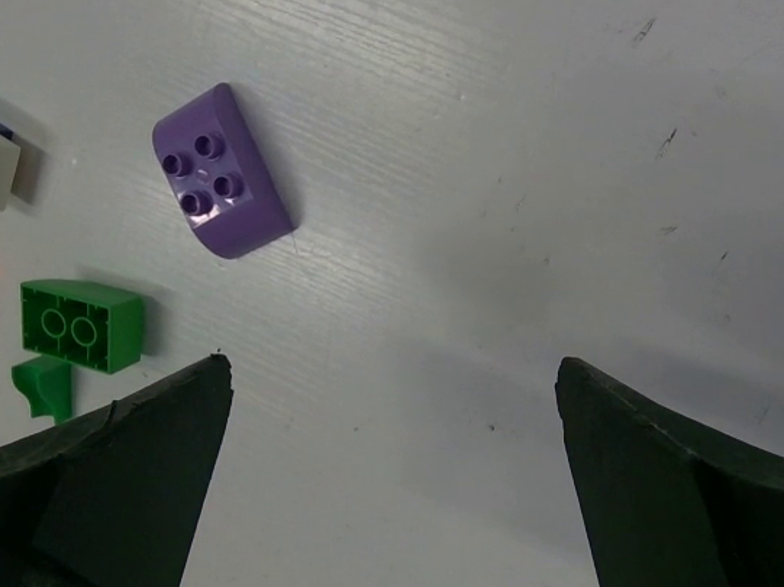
If the gripper pulled the purple brick at pixel (218, 171) sideways toward itself, which way would the purple brick at pixel (218, 171) slide, right or left, from the camera's view?
Answer: right
In a Ken Burns effect going from the dark green brick at pixel (78, 322) to the purple brick at pixel (218, 171), does the view drift left or right?
Answer: right
